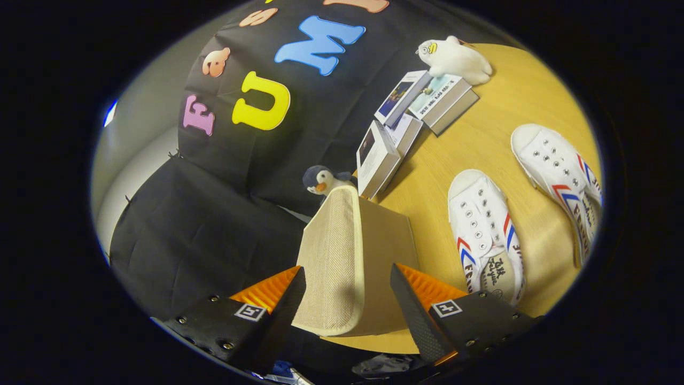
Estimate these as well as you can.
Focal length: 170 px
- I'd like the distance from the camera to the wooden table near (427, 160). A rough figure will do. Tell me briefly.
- Approximately 368 millimetres.
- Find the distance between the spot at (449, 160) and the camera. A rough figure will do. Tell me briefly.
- Looks like 303 millimetres.
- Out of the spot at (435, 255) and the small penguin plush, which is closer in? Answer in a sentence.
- The closer one is the spot at (435, 255).
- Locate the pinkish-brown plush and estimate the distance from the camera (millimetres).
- I can't find the pinkish-brown plush in this picture.
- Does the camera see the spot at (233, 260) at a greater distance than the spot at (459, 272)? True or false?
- True
